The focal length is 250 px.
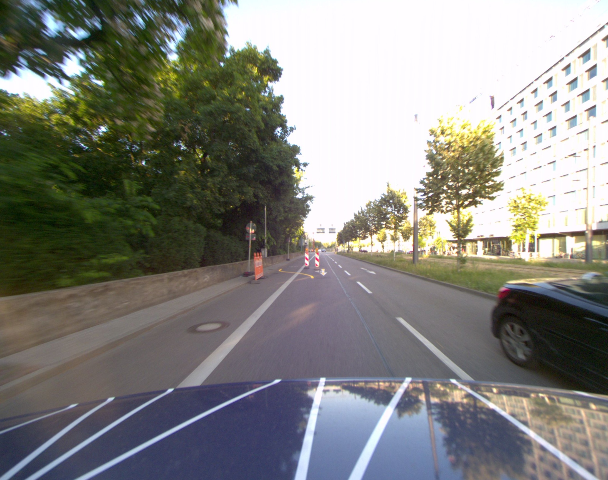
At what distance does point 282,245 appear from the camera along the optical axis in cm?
3272

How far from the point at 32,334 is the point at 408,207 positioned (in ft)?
69.3

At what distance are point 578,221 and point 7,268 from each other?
180 ft

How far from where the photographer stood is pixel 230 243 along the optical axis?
645 inches

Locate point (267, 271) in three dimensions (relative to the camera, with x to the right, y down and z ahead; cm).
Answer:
(-245, 226, 1793)

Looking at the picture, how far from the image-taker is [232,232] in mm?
18958

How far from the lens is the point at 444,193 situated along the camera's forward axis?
33.9 ft

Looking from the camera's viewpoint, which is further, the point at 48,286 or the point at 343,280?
the point at 343,280

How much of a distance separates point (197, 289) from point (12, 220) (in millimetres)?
4827

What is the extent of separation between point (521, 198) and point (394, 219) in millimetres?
10921

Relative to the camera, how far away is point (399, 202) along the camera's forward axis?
67.2 feet

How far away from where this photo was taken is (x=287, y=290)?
1020 cm

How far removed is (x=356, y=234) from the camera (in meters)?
41.3

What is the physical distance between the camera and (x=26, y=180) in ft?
16.4

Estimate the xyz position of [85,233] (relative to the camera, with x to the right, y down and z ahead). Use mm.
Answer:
(-4842, -118, 6073)

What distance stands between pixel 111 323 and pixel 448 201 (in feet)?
38.4

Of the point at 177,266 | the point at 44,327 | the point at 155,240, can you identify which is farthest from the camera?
the point at 177,266

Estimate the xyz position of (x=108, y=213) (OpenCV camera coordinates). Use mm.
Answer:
(-5586, -743, 7816)

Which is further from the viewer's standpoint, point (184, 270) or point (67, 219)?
point (184, 270)

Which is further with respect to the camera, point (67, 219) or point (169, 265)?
point (169, 265)

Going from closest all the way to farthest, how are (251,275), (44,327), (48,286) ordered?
(44,327) < (48,286) < (251,275)

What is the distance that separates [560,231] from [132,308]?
54371mm

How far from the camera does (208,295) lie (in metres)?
9.07
